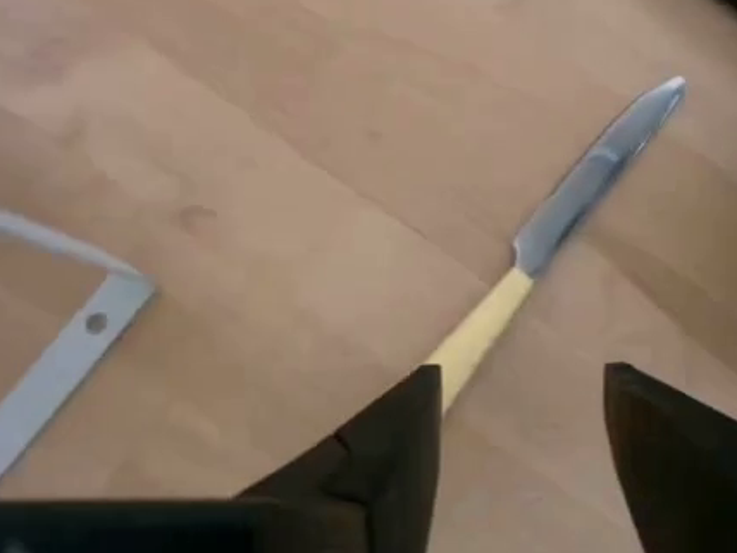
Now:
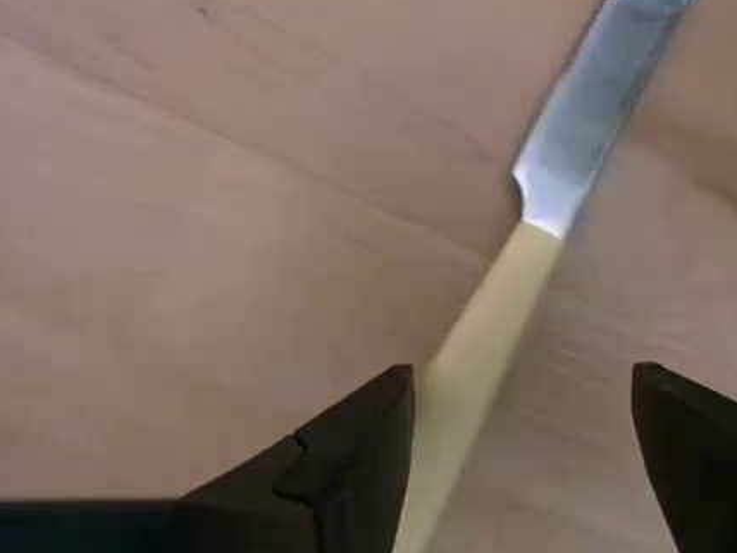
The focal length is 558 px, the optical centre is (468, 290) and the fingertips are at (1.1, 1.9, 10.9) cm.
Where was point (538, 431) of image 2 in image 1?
[506, 396]
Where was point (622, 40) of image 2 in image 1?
[590, 178]
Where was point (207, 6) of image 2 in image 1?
[375, 132]
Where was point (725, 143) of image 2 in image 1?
[637, 250]
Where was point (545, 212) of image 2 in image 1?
[526, 266]
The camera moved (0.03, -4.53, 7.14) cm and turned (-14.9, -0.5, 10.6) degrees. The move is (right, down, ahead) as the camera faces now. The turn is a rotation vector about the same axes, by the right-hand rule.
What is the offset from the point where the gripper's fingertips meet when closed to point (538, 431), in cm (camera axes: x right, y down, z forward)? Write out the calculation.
Match in image 1: (506, 396)
Lens distortion: small
Corrected for the turn = (506, 396) rotated by (14.9, 0.5, -10.6) degrees = (516, 241)
Shift in y = 241 - 431 = -190 px
Pixels from centre = 241 - 290 = -49 px
Depth = (focal length × move down - pixels from centre × move ahead) / shift = (558 × (-4.53) - (-49) × 7.14) / (-190) = (-2527.74 - (-349.86)) / (-190) = -2177.88 / (-190) = 11.5 cm
Right of the camera = (x - centre x) × depth / focal length = (538 - 468) × 11.5 / 558 = 1.4 cm
Down from the camera = (y - centre y) × depth / focal length = (431 - 290) × 11.5 / 558 = 2.9 cm
From the fingertips = (right, down, depth) - fingertips = (1.4, 2.9, 11.5) - (1.1, 1.9, 10.9) = (0.3, 1.0, 0.6) cm
Between the fingers? maybe
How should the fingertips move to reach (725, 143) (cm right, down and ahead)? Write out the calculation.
Match in image 1: (637, 250)
Lens distortion: small
Corrected for the turn = (637, 250) rotated by (14.9, 0.5, -10.6) degrees = (628, 64)
Shift in x = 628 - 725 = -97 px
Pixels from centre = 628 - 468 = 160 px
Depth = (focal length × move right - pixels from centre × move ahead) / shift = (558 × 0.03 - 160 × 7.14) / (-97) = (16.74 - 1142.4) / (-97) = -1125.66 / (-97) = 11.6 cm
Right of the camera = (x - centre x) × depth / focal length = (725 - 468) × 11.6 / 558 = 5.3 cm
Down from the camera = (y - centre y) × depth / focal length = (143 - 290) × 11.6 / 558 = -3.1 cm
From the fingertips = (right, down, depth) - fingertips = (5.3, -3.1, 11.6) - (1.1, 1.9, 10.9) = (4.2, -5.0, 0.7) cm
Between the fingers? no
